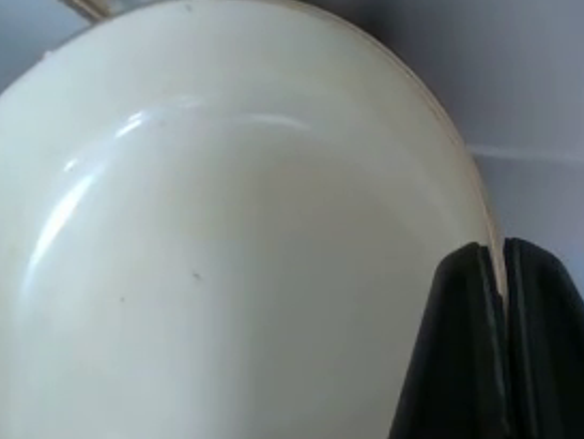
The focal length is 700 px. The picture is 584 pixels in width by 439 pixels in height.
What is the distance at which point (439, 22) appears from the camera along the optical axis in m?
0.58

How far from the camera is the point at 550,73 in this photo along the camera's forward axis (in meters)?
0.53

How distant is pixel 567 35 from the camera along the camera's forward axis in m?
0.53

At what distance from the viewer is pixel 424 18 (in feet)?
1.94

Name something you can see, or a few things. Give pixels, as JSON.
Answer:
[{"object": "plate", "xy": [172, 326]}]

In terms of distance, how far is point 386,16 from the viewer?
61.0 cm
